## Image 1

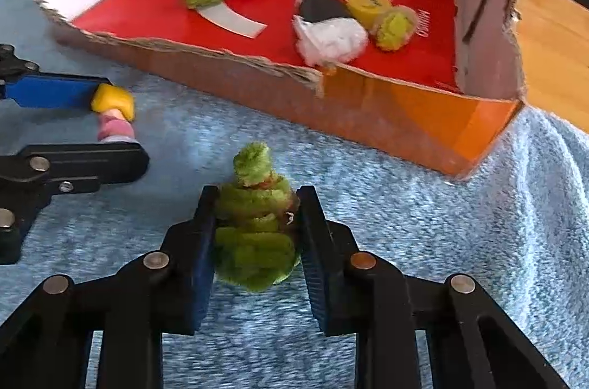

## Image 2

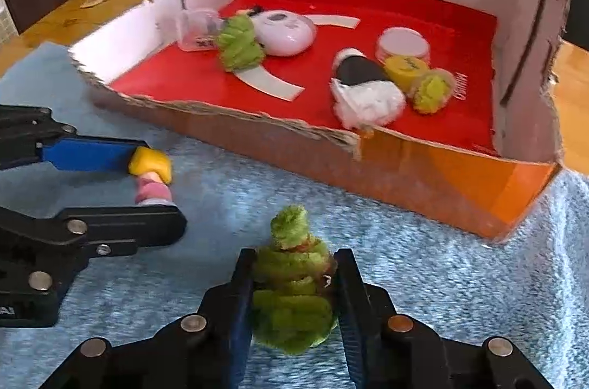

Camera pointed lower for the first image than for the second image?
yes

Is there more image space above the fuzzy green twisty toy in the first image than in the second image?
no

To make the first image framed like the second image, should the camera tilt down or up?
up

